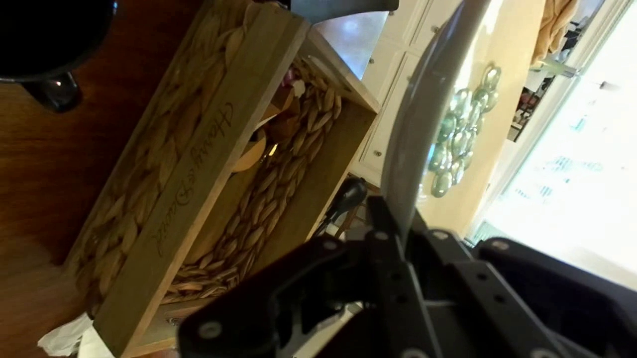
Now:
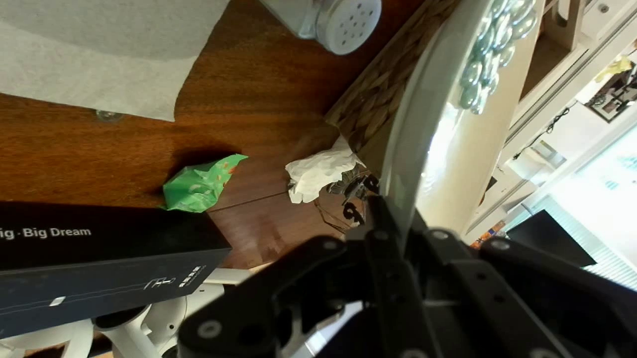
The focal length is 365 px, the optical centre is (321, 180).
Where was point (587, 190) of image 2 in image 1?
[518, 207]
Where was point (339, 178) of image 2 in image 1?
hidden
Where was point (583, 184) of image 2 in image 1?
[512, 203]
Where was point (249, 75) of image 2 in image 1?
out of view
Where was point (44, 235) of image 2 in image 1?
out of view
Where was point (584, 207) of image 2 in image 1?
[520, 225]
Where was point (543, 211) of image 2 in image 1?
[481, 241]
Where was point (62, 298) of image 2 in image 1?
out of view
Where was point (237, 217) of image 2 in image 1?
out of view
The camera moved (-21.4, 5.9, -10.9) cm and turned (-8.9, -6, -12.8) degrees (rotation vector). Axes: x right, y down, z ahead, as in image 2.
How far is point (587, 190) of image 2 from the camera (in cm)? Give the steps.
Match in image 1: (518, 207)
Lens distortion: small
Corrected for the turn = (518, 207) rotated by (8.9, 6, 12.8) degrees = (563, 200)
Disparity in x = 563 - 587 = -24 px
Pixels from centre = 563 - 321 = 242 px
Depth = (focal length × move right - pixels from centre × move ahead) / disparity = (365 × (-21.4) - 242 × (-10.9)) / (-24) = (-7811 - (-2637.8)) / (-24) = -5173.2 / (-24) = 215.5 cm
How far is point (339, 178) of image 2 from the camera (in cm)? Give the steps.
Match in image 1: hidden, so can't triangulate
Estimated depth ≈ 59.8 cm
